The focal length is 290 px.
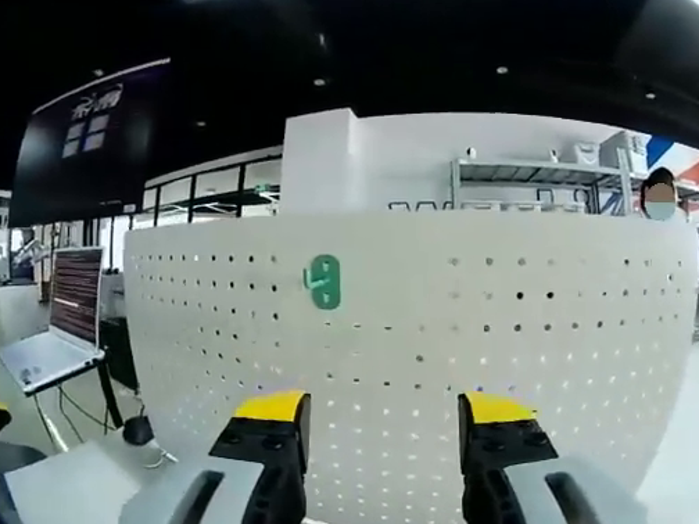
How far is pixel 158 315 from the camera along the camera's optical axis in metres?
0.318

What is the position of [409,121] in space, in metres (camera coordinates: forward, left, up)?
(2.675, -0.584, 1.421)

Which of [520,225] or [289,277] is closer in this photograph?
[520,225]

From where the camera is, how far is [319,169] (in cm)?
271.9

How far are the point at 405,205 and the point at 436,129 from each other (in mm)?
842

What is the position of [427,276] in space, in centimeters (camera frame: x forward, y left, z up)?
(21.5, -5.9, -1.1)

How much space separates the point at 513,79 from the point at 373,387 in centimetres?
289.8

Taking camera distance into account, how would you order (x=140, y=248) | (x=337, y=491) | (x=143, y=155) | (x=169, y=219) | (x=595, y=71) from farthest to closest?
(x=169, y=219) → (x=595, y=71) → (x=143, y=155) → (x=140, y=248) → (x=337, y=491)

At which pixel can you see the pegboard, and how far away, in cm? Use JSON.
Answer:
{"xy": [541, 361], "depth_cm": 18.8}

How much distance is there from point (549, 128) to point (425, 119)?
4.278ft

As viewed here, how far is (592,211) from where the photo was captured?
209.8 centimetres

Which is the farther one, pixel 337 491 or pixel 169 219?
pixel 169 219

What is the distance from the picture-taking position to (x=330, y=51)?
206.8 centimetres

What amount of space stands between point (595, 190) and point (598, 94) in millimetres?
1007

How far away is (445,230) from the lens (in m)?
0.209

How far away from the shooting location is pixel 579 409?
17.4 cm

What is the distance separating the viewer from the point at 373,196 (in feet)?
9.149

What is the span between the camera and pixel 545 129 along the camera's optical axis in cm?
221.7

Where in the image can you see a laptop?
(49, 354)
